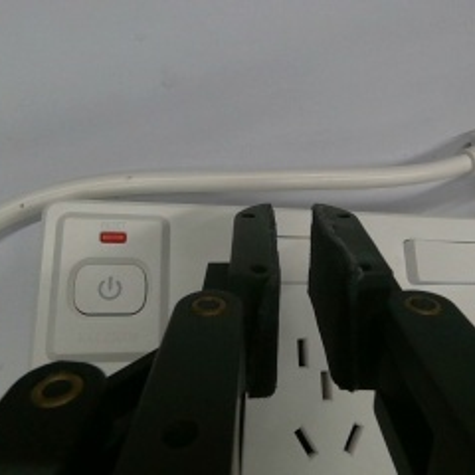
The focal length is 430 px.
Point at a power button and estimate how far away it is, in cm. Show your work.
Pixel: (109, 284)
Opposite edges: (74, 289), (145, 289)
Span in the image = 145 − 74 = 71 px
Real span ≈ 1.8 cm
Depth = focal length × real span ÷ span in the image = 430 × 1.8 ÷ 71 = 10.9 cm
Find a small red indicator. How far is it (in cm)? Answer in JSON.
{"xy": [109, 236], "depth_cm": 11.5}
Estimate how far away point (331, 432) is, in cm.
11.5
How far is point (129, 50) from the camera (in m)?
0.157
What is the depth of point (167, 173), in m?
0.143
